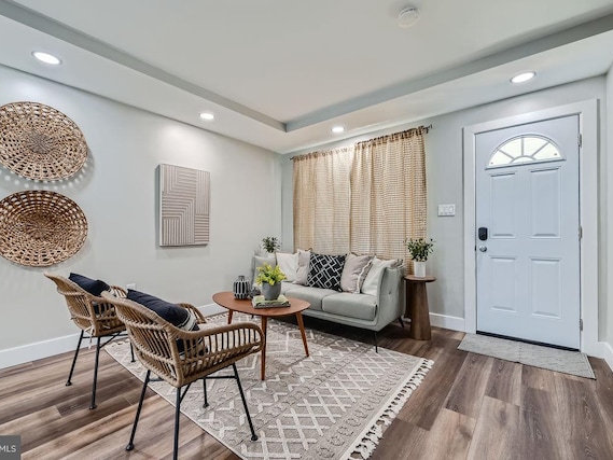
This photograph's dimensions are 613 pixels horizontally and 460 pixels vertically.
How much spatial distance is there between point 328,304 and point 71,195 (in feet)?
8.83

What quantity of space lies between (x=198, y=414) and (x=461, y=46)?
3.27 metres

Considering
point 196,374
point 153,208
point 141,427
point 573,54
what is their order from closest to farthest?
point 196,374 → point 141,427 → point 573,54 → point 153,208

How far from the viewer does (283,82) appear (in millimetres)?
2881

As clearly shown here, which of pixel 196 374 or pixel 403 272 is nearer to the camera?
pixel 196 374

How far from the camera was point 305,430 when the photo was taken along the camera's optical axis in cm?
165

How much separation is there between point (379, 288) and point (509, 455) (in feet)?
4.86

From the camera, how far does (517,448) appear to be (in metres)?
1.59

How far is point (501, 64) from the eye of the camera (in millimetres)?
2481

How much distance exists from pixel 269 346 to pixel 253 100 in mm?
2619

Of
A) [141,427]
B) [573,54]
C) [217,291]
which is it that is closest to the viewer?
[141,427]

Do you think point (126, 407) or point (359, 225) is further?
point (359, 225)

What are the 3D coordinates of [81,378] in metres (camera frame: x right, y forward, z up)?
(-1.73, 2.16, -1.14)

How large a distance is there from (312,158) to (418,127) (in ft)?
5.09

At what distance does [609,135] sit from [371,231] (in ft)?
7.43

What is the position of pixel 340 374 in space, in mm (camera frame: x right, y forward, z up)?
(263, 2317, -1131)

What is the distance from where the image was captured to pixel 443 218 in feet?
11.3

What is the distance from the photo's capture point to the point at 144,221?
10.5ft

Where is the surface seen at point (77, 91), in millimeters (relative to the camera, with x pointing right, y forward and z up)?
(-2196, 2687, 1326)

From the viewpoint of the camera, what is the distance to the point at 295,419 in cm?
174

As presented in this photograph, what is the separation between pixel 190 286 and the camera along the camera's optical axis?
11.9 feet

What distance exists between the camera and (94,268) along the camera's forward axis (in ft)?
9.16

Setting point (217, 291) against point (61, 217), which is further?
point (217, 291)
